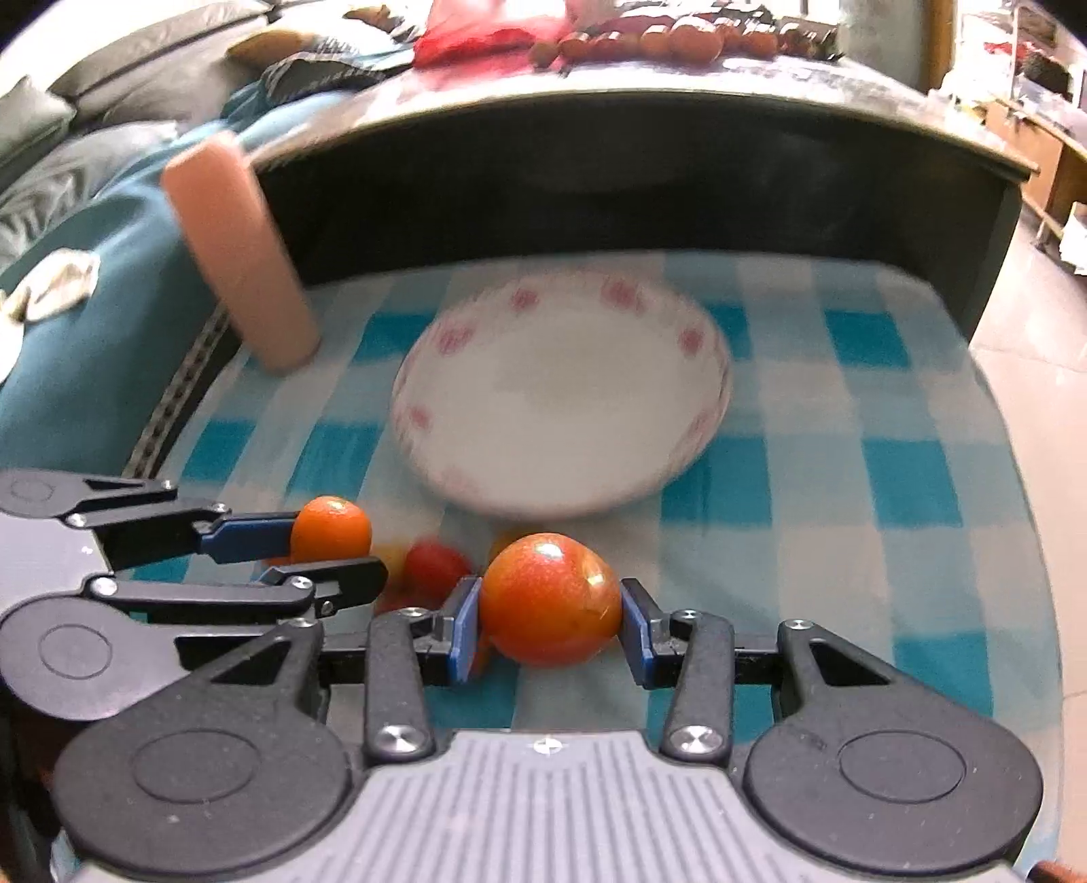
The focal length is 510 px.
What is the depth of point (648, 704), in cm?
18.8
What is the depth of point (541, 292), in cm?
31.3
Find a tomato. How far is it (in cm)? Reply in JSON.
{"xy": [549, 598], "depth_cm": 12.1}
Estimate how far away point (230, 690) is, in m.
0.059
